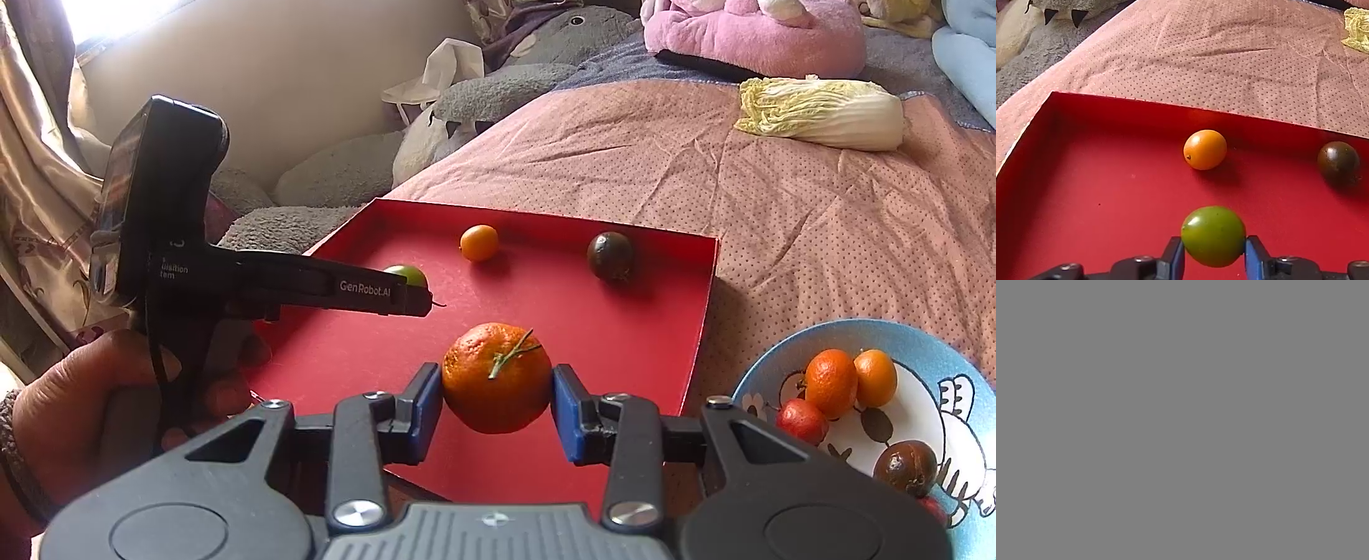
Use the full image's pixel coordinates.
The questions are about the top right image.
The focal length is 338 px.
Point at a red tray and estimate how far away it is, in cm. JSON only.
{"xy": [1099, 210], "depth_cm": 22.7}
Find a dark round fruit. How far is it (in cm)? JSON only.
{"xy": [1338, 163], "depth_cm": 25.8}
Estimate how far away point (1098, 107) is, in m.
0.264
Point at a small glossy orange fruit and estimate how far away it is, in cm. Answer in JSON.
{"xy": [1205, 150], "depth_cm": 25.0}
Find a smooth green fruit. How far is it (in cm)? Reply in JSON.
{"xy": [1213, 235], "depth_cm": 14.5}
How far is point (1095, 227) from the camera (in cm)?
21.7
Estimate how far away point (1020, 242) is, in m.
0.197
